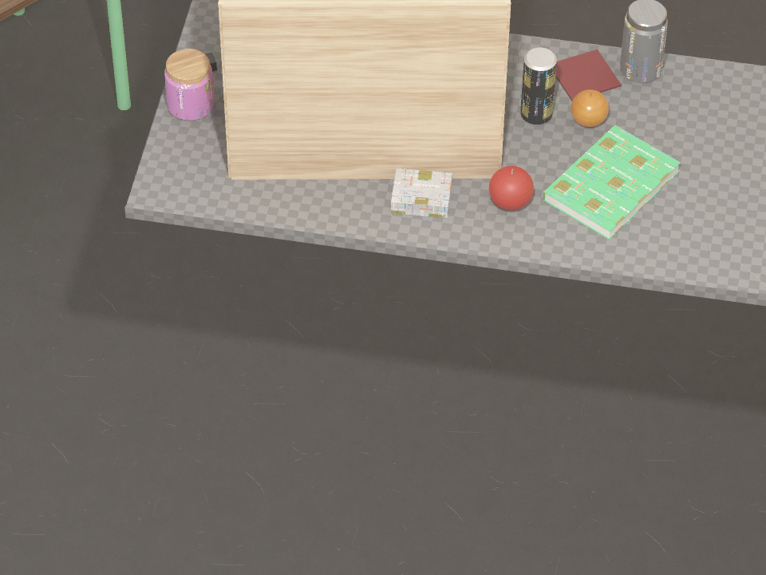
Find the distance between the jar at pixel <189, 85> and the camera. 13.8 feet
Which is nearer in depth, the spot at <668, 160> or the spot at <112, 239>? the spot at <668, 160>
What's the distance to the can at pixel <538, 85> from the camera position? 13.8 feet
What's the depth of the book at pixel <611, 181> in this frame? 13.7 feet
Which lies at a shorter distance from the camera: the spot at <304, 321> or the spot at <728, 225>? the spot at <728, 225>
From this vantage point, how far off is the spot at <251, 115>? 13.4 feet
